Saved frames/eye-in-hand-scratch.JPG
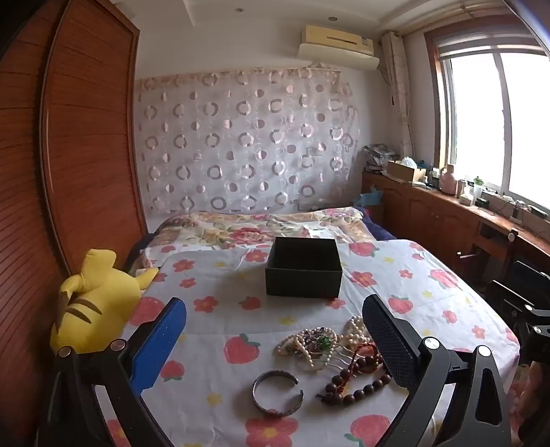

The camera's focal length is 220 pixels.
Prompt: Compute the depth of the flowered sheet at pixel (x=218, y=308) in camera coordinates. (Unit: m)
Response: About 0.34 metres from the camera.

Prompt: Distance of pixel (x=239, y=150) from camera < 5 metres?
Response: Yes

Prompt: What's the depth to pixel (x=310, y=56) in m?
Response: Close to 1.73 metres.

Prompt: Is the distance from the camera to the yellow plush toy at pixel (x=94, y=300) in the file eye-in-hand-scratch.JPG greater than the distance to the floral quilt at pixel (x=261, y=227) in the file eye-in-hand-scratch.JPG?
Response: No

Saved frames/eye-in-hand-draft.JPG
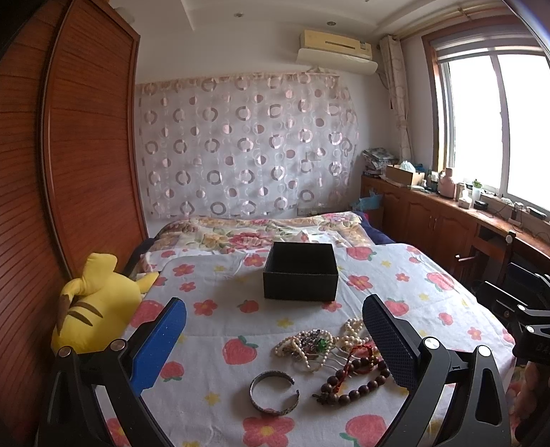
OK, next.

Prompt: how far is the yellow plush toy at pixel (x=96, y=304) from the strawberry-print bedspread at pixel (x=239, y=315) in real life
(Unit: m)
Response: It comes to 0.47 metres.

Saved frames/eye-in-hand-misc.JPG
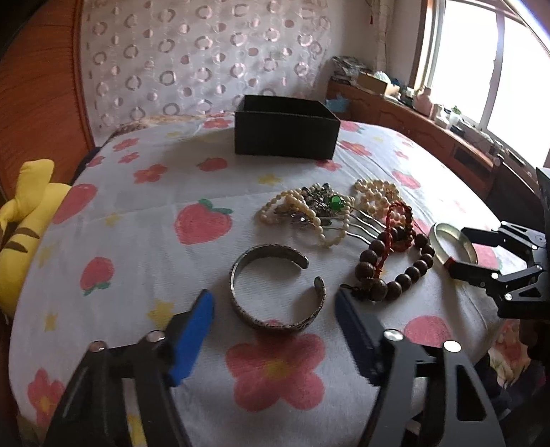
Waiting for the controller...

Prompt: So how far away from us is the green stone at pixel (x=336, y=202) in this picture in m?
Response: 0.18 metres or so.

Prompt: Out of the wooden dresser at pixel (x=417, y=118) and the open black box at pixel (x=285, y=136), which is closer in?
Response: The open black box is in front.

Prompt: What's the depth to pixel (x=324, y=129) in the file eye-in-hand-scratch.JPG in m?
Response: 2.07 metres.

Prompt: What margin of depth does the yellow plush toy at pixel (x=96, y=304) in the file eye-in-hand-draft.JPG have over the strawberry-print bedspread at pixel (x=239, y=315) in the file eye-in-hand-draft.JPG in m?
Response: Roughly 0.10 metres farther from the camera.

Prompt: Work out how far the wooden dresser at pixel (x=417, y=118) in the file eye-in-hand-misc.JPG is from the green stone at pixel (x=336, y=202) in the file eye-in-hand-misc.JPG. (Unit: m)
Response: approx 1.53 metres

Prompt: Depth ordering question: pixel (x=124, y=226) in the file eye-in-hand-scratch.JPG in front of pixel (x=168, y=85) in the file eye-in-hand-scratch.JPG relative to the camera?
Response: Yes

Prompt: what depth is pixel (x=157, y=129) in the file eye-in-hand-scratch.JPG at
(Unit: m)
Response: I'd estimate 1.82 metres.

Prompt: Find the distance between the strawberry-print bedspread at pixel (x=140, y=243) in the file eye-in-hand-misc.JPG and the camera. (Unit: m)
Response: Its depth is about 0.15 metres.

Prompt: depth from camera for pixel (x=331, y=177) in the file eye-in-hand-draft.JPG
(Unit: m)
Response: Pixel (x=331, y=177) in the file eye-in-hand-draft.JPG sits about 2.25 metres away.

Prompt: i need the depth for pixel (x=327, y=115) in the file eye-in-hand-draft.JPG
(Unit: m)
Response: I'd say 2.04 metres.

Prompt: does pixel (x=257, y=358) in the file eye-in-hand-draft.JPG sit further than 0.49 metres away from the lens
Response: No

